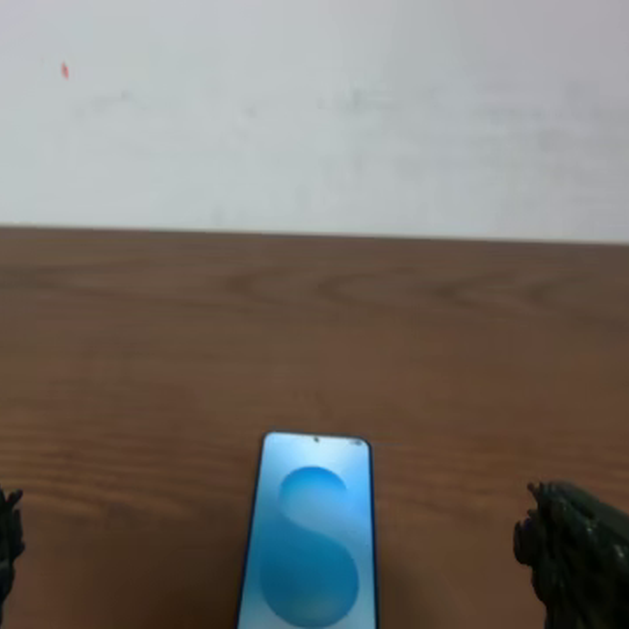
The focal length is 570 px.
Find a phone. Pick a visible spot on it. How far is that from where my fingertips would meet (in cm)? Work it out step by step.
Where the fingertips would meet: pixel (260, 515), depth ~ 9.5 cm
Phone: pixel (310, 587), depth ~ 30.9 cm
Ahead = object depth - fingertip depth = 30.9 - 9.5 = 21.4 cm
Right of the fingertips ~ 2.5 cm
Down from the fingertips ~ 11.5 cm
Total distance = sqrt(ahead**2 + right**2 + down**2) = sqrt(21.4**2 + 2.5**2 + 11.5**2) = 24.4 cm
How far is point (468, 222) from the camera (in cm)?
61.9
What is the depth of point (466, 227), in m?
0.62
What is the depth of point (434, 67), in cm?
52.4
